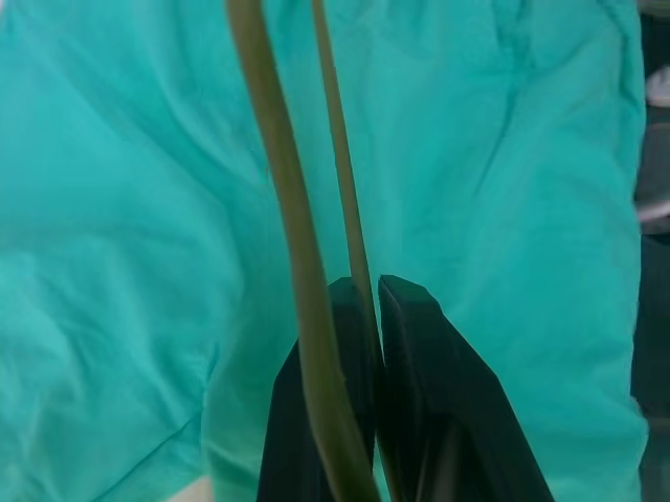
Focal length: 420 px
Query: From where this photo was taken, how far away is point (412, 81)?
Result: Approximately 180 mm.
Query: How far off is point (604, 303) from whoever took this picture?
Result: Approximately 161 mm.
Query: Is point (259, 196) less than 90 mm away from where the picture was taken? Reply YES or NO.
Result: NO.
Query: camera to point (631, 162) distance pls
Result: Approximately 184 mm.
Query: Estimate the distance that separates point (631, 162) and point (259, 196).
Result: Approximately 168 mm.
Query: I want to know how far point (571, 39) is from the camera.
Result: Approximately 187 mm.
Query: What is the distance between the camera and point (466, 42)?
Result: Approximately 186 mm.
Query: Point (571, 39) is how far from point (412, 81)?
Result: Approximately 78 mm.
